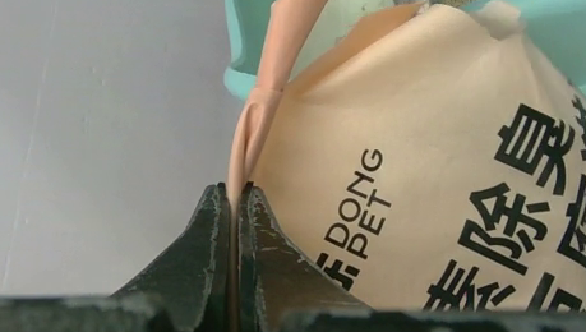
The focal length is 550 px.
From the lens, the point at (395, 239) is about one hundred sixty-eight millimetres away.
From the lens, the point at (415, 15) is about one hundred seventy-eight millimetres away.
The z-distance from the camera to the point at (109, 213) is five hundred twenty-eight millimetres.
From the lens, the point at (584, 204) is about one hundred eighty-seven millimetres away.
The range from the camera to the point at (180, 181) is five hundred ninety-one millimetres.
